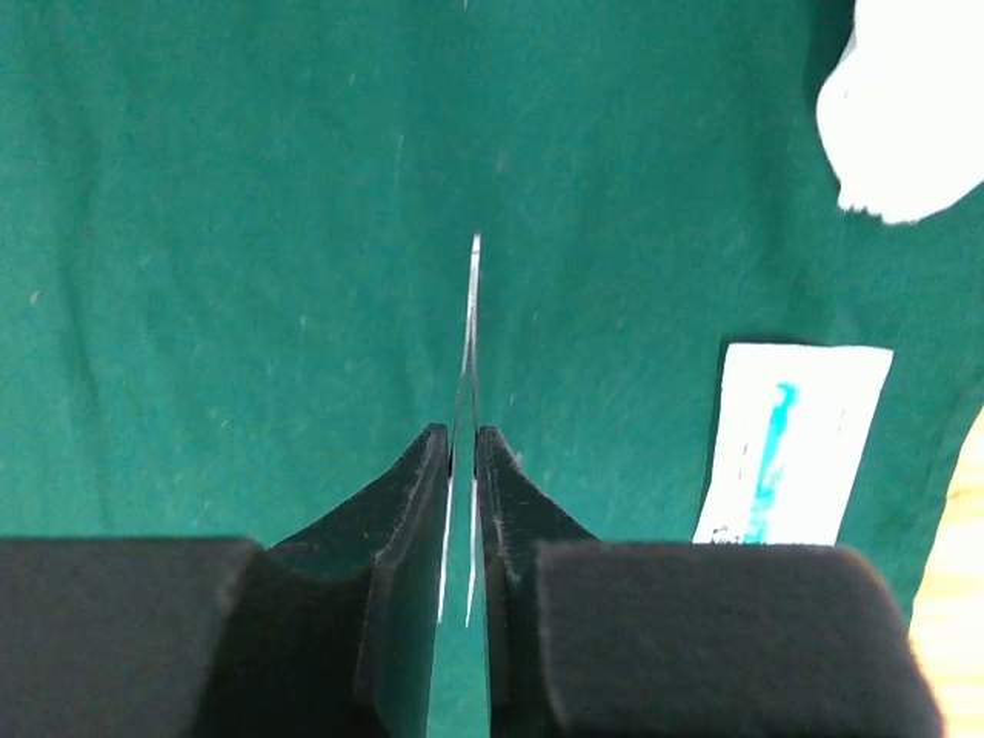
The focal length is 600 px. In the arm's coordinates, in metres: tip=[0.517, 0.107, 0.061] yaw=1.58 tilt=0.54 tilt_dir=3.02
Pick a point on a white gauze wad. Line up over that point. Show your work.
White gauze wad: at (907, 123)
Going straight down, the gripper lands at: (457, 395)
Gap right in the image ~ 0.114 m
Gap up in the image ~ 0.076 m
Image right, in the arm's axes = (cos(yaw), sin(yaw)) = (cos(1.58), sin(1.58)) = (-0.009, 1.000)
Image up, in the arm's axes = (-sin(yaw), cos(yaw)) = (-1.000, -0.009)
Move = gap right * image right + gap up * image up = 0.114 * (-0.009, 1.000) + 0.076 * (-1.000, -0.009) = (-0.077, 0.113) m
Goal = tip + move = (0.517, 0.107) + (-0.077, 0.113) = (0.440, 0.220) m
Length of the move = sqrt((-0.077)**2 + 0.113**2) = 0.137 m
Lined up before moving (within 0.02 m)? 0.137 >= 0.02, so no
